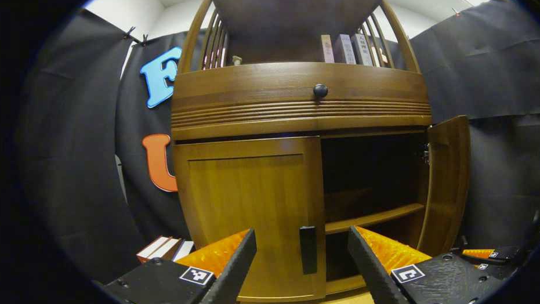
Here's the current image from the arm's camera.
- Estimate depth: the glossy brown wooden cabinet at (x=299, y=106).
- Approx. 11.2 inches
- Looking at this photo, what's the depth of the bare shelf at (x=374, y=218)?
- Approx. 12.7 inches
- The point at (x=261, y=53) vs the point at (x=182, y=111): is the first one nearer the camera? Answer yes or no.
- No
